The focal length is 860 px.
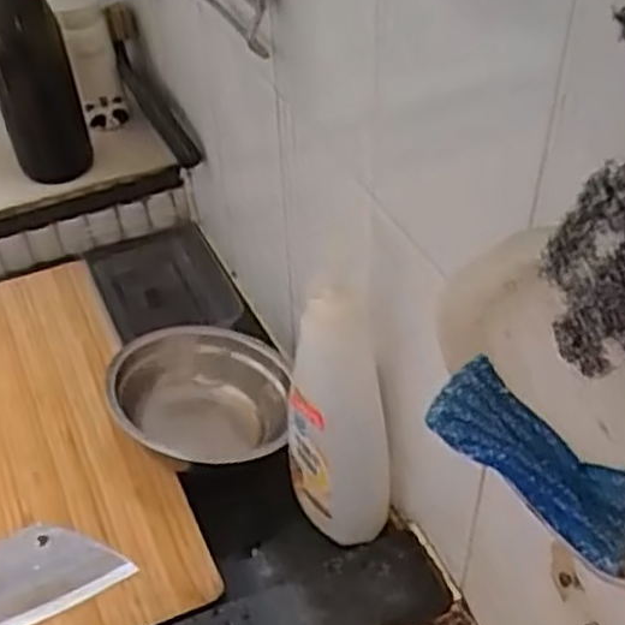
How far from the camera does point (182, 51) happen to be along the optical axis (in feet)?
2.83

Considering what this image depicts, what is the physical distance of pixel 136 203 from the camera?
0.96 metres

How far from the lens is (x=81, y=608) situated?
25.08 inches

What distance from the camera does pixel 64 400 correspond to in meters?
0.81

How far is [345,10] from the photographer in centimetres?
89.8

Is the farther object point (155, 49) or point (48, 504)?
point (155, 49)

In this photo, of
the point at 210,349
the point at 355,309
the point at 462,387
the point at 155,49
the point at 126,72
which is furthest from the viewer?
the point at 126,72

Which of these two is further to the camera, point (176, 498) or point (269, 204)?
point (269, 204)

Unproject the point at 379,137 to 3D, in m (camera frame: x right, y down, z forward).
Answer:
(0.083, -0.210, 1.087)

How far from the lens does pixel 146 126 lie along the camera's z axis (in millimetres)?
1011

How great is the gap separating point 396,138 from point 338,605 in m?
0.64

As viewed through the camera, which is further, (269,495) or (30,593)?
(269,495)

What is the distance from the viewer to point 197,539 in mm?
671

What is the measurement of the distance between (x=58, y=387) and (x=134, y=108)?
13.87 inches

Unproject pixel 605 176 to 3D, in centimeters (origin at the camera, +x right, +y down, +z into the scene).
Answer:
(9.7, -4.4, 29.0)

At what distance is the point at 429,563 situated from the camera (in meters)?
0.64

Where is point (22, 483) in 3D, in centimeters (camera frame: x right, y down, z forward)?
(-25.3, 15.0, 74.7)

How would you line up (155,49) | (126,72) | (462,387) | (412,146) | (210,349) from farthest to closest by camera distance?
(412,146) → (126,72) → (155,49) → (210,349) → (462,387)

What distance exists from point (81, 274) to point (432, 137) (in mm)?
480

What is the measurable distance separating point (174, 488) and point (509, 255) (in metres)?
0.43

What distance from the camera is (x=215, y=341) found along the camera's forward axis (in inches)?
31.25

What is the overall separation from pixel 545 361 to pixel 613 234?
81mm

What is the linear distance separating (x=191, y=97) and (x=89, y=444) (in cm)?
36.7
